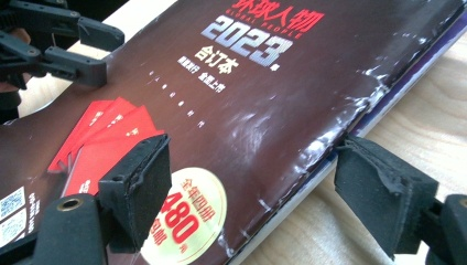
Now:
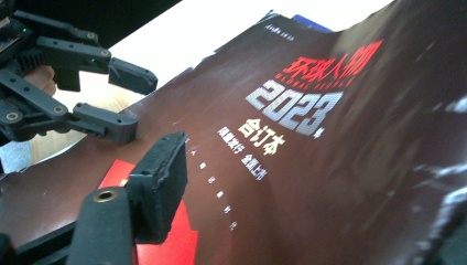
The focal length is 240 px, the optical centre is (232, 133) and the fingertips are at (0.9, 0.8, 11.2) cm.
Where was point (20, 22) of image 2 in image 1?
out of view
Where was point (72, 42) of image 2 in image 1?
[42, 5]
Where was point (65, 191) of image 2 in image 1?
[48, 132]
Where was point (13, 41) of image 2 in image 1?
out of view
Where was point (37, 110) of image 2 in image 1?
[13, 54]
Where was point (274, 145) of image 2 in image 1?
[228, 66]
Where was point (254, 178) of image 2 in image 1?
[213, 90]
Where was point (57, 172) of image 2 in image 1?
[41, 120]
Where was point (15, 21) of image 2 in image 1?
out of view
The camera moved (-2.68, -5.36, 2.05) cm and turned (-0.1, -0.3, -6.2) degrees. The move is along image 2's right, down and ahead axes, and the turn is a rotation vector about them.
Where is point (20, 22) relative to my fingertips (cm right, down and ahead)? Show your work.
In image 1: out of view, so can't triangulate
Depth by eye ≈ 17.2 cm
Right of the camera = (x - centre x) × depth / focal length = (20 - 232) × 17.2 / 240 = -15.2 cm
Down from the camera = (y - centre y) × depth / focal length = (22 - 133) × 17.2 / 240 = -8.0 cm
Offset = (right, down, depth) - fingertips = (-15.2, -8.0, 17.2) - (0.9, 0.8, 11.2) = (-16.1, -8.8, 6.0) cm
Between the fingers? no
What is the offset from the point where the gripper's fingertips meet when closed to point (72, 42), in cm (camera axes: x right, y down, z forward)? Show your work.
In image 1: (42, 5)
Lens distortion: small
Without the rotation = (42, 5) rotated by (0.1, 0.3, 6.2) degrees = (59, -15)
Shift in y = -15 - 42 = -57 px
Pixels from centre = -15 - 133 = -148 px
Depth = (focal length × move down - pixels from centre × move ahead) / shift = (240 × (-5.36) - (-148) × 2.05) / (-57) = (-1286.4 - (-303.4)) / (-57) = -983 / (-57) = 17.2 cm
Right of the camera ≈ -11.6 cm
Down from the camera ≈ -6.6 cm
Offset = (right, down, depth) - fingertips = (-11.6, -6.6, 17.2) - (0.9, 0.8, 11.2) = (-12.5, -7.4, 6.0) cm
Between the fingers? no
